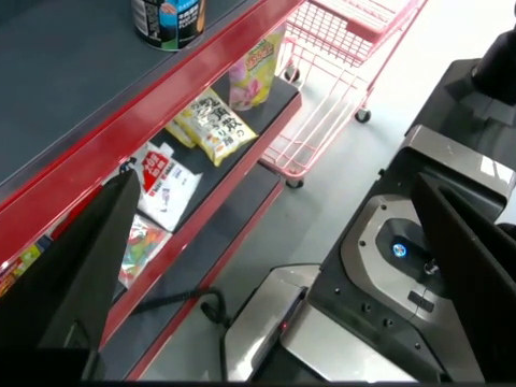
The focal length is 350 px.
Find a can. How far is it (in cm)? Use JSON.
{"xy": [169, 19], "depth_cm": 31.0}
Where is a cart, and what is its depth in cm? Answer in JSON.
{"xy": [343, 31], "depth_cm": 80.2}
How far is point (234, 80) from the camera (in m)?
0.77
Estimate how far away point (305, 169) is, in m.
1.34
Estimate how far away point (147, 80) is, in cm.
31.2
